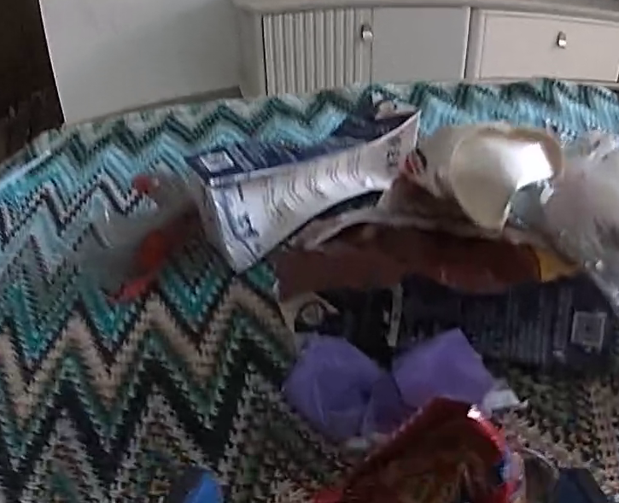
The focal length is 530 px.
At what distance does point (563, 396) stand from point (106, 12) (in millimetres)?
1635

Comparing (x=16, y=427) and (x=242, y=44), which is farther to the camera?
(x=242, y=44)

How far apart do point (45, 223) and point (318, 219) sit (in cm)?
18.3

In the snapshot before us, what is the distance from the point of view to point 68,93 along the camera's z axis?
154.2 centimetres

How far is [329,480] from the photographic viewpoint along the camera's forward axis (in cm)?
16.6

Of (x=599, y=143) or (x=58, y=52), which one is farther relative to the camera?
(x=58, y=52)

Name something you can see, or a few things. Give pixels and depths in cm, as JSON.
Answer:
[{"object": "crushed paper cup", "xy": [499, 170], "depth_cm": 16.0}, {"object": "dark packet", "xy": [480, 314], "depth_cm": 19.6}]

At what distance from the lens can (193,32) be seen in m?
1.501

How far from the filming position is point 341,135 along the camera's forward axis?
292 millimetres

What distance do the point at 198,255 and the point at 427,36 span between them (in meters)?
1.319

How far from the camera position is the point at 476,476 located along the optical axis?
0.098m

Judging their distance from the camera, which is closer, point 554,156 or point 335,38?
point 554,156

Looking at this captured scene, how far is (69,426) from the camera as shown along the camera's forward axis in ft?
0.623

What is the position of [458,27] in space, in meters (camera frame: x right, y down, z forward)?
(0.398, -0.657, 1.371)

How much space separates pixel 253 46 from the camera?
4.325 ft

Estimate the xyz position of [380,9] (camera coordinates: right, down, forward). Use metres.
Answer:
(0.167, -0.658, 1.303)

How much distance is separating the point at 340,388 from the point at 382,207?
3.23 inches

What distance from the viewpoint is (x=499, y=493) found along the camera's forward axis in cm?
9.5
